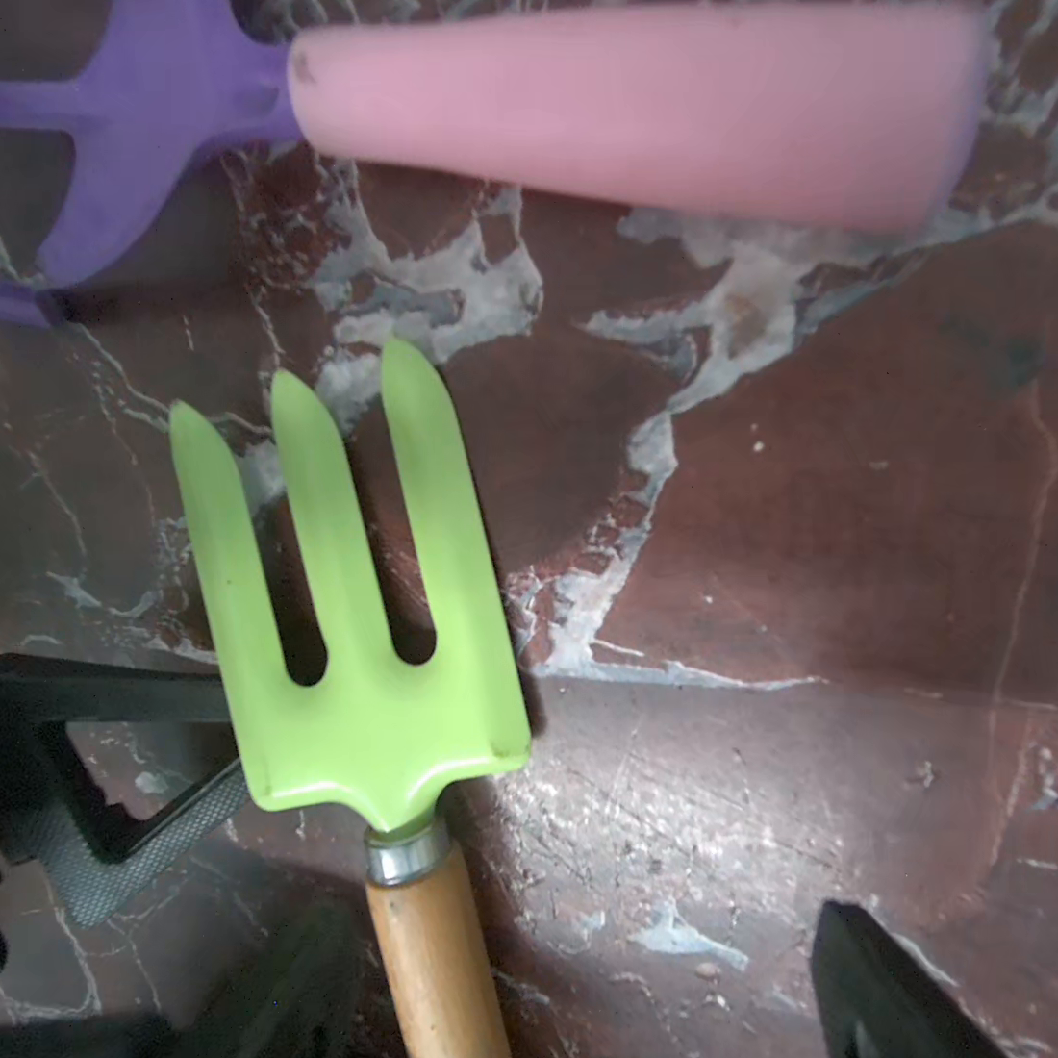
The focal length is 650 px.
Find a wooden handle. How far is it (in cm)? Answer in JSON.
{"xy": [426, 923], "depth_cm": 14.5}
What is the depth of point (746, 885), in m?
0.14
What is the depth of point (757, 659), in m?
0.13
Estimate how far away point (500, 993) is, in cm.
17.0
